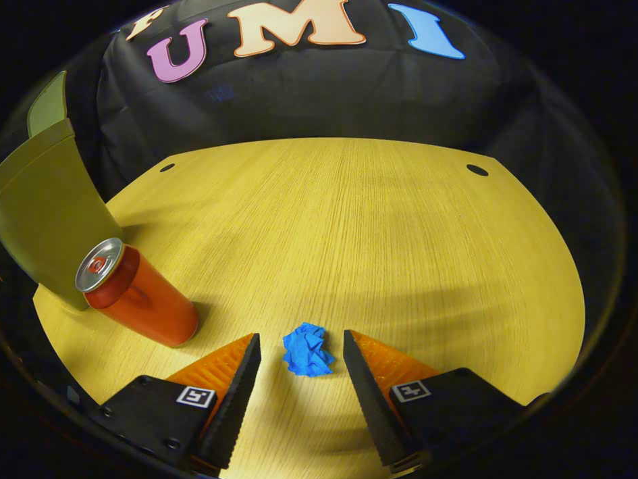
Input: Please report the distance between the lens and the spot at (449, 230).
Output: 235 millimetres
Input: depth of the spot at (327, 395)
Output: 115 millimetres
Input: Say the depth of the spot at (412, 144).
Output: 497 millimetres
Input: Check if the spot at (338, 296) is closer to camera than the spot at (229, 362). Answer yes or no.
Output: no
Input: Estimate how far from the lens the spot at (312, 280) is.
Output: 194 millimetres
